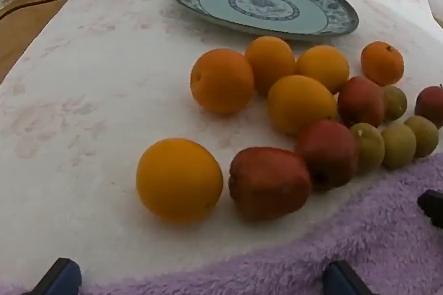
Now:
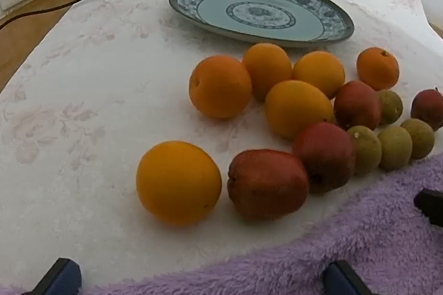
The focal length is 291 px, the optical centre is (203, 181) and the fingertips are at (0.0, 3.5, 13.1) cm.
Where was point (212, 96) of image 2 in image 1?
[214, 92]
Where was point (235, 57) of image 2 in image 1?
[238, 50]
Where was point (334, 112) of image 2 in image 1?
[337, 108]
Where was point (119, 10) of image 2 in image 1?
[120, 0]
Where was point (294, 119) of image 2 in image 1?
[297, 116]
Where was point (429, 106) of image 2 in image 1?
[433, 103]
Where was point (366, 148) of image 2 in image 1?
[369, 147]
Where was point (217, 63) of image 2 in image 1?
[220, 57]
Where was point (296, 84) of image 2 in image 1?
[300, 80]
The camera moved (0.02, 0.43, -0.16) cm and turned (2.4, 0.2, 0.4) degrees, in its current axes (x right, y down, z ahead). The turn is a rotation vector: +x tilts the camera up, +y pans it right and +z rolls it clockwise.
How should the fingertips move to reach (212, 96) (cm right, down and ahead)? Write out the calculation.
Match in image 1: (214, 92)
Lens distortion: small
With the camera's turn undone = (214, 92) rotated by (-2.4, -0.2, -0.4) degrees = (212, 105)
Disparity in y = 105 - 96 = 9 px, too small to triangulate
Depth ≈ 14.5 cm
Right of the camera = (x - centre x) * depth / focal length = (212 - 203) * 14.5 / 291 = 0.4 cm
Down from the camera = (y - centre y) * depth / focal length = (96 - 181) * 14.5 / 291 = -4.2 cm
Offset = (right, down, depth) - fingertips = (0.4, -4.2, 14.5) - (0.0, 3.5, 13.1) = (0.4, -7.7, 1.4) cm
Between the fingers? no
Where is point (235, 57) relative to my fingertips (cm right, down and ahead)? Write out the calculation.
Match in image 1: (238, 50)
Lens distortion: too large to triangulate
Depth ≈ 20.2 cm
Right of the camera ≈ 2.4 cm
Down from the camera ≈ -9.2 cm
Offset = (right, down, depth) - fingertips = (2.4, -9.2, 20.2) - (0.0, 3.5, 13.1) = (2.4, -12.7, 7.1) cm
Between the fingers? no
